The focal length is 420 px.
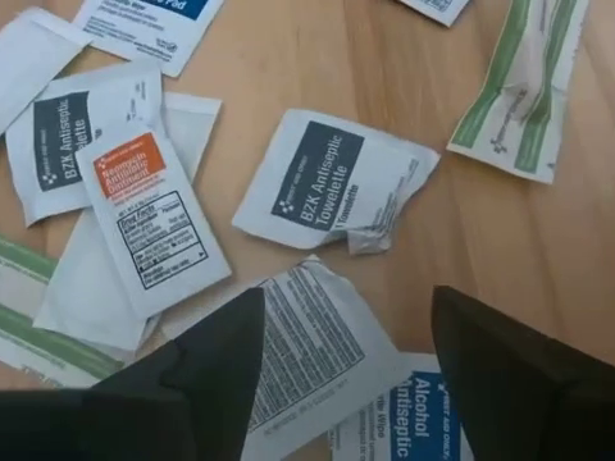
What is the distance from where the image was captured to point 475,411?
0.083 meters

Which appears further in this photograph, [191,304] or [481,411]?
[191,304]

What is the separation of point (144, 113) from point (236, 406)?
0.361ft

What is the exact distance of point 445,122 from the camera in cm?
14.2

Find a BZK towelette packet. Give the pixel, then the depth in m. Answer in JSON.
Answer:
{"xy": [336, 179], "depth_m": 0.134}

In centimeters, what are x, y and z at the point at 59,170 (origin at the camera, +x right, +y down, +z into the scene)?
(-8.4, -2.0, 14.1)

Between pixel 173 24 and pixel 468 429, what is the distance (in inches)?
6.44

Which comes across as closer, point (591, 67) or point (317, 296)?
point (317, 296)

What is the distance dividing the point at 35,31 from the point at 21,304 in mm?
104

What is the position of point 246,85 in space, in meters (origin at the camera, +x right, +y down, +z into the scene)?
(-0.022, -0.052, 0.150)

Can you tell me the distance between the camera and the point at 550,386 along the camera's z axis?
6.1 cm

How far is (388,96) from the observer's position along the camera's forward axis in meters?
0.146

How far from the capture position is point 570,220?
131 millimetres

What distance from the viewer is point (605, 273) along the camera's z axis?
12.6 cm

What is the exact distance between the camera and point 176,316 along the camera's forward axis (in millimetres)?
127

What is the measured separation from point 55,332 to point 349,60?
133mm

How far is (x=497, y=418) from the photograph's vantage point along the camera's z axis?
7.5 cm
